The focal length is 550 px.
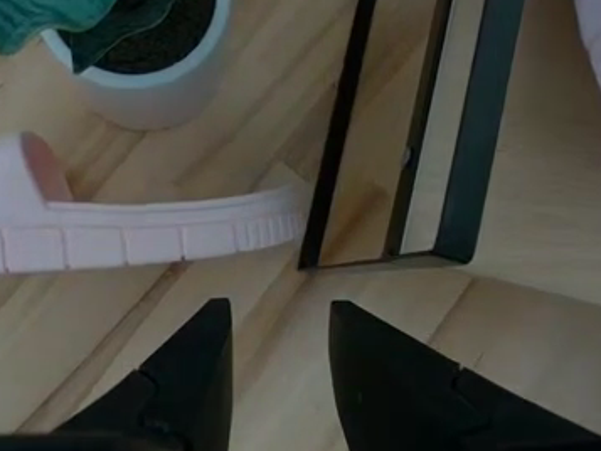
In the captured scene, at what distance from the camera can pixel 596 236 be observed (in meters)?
0.197

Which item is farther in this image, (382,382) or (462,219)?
(462,219)

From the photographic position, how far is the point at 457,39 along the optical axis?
0.174 meters

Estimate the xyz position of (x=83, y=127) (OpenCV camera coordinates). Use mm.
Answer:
(-130, -59, 314)

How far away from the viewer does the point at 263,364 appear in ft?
1.038

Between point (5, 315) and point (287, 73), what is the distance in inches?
8.72

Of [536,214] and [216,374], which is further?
[536,214]

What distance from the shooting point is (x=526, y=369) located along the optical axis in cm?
34.3

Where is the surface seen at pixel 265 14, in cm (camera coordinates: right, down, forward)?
(-2.3, -13.2, 34.1)

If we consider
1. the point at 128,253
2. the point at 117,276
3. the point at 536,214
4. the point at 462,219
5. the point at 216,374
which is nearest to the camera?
the point at 216,374

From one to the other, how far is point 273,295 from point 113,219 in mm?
121

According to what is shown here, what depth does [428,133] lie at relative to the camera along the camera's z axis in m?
0.178

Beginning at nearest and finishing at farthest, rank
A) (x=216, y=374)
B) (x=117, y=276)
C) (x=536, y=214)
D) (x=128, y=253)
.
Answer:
(x=216, y=374)
(x=536, y=214)
(x=128, y=253)
(x=117, y=276)

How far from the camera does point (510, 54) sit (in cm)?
16.1

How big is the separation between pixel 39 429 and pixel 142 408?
0.280m

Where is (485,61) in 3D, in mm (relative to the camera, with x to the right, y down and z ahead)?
(51, -46, 159)

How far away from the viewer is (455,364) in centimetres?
7.8

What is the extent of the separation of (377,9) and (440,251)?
0.247 m

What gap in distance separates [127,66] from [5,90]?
11.0 cm

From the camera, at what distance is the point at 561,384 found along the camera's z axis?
1.134 feet

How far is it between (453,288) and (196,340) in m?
0.280

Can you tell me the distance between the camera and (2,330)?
293 mm

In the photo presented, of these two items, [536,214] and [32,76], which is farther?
[32,76]
